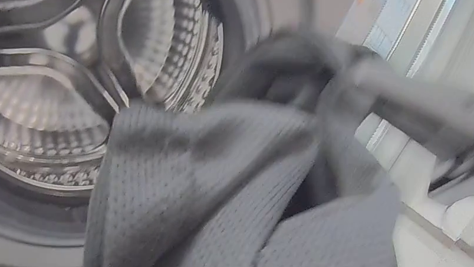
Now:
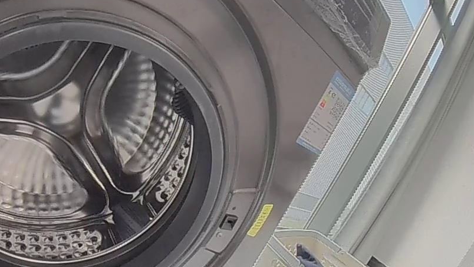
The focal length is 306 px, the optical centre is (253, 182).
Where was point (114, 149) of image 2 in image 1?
[133, 78]
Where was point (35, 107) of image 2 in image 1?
[49, 37]
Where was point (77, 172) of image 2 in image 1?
[96, 103]
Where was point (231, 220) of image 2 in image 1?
hidden
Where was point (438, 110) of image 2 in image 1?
[462, 43]
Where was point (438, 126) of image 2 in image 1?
[462, 60]
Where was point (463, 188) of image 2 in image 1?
out of view
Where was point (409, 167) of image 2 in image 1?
hidden
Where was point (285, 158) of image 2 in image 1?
hidden
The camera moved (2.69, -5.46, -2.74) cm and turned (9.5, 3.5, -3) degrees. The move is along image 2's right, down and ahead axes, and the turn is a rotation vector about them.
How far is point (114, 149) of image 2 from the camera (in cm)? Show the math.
In image 1: (133, 78)
Lens distortion: too large to triangulate
Depth by eye: about 55.5 cm
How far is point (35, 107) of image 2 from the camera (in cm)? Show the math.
In image 1: (49, 37)
Lens distortion: too large to triangulate
Depth by eye: about 42.6 cm
